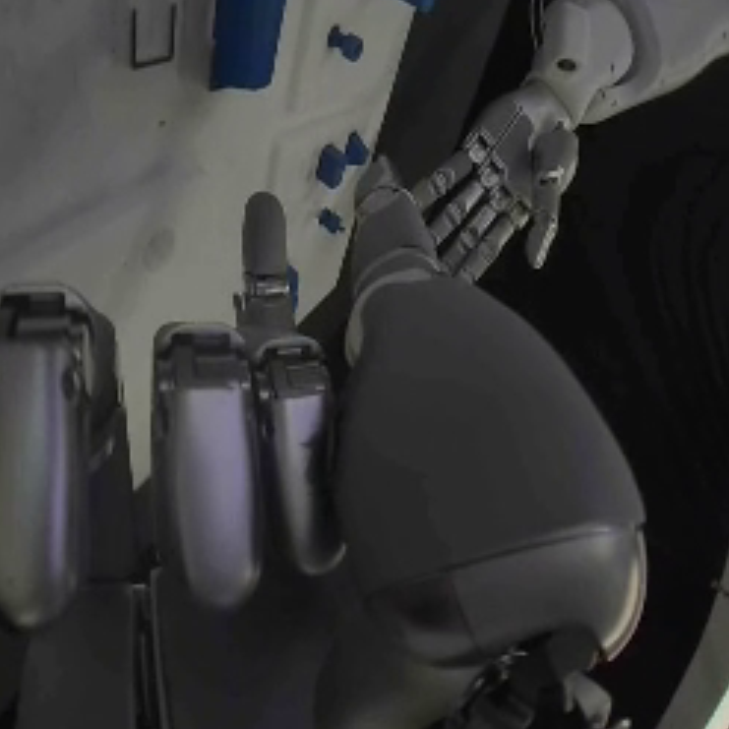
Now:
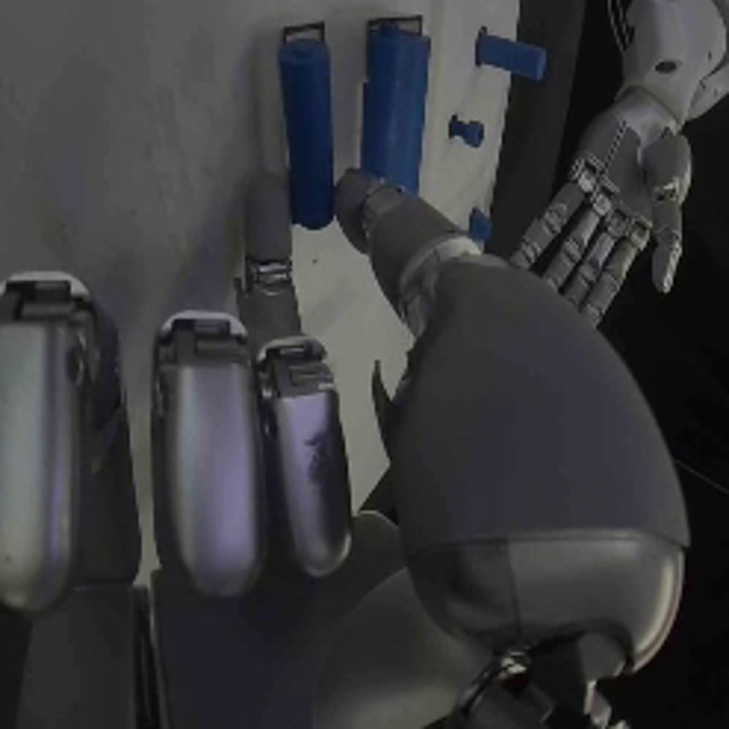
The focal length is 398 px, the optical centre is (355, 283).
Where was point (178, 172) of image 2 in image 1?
out of view
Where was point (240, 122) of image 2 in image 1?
out of view
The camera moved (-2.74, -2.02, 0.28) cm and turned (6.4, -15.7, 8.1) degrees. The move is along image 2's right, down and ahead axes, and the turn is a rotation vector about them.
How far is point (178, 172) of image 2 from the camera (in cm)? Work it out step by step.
Same point in image 1: out of view, so can't triangulate
Depth by eye ≈ 12.3 cm
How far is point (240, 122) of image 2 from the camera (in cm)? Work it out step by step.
Same point in image 1: out of view, so can't triangulate
Depth by eye ≈ 13.6 cm
